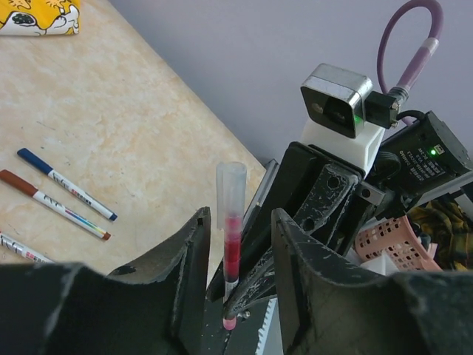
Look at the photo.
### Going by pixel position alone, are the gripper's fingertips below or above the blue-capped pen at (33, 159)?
In the shot, the gripper's fingertips are below the blue-capped pen at (33, 159).

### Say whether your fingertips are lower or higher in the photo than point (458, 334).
In the photo, the fingertips appear higher than point (458, 334).

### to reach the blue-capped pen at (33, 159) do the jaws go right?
No

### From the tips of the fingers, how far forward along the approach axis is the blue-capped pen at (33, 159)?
It's 6.4 in.

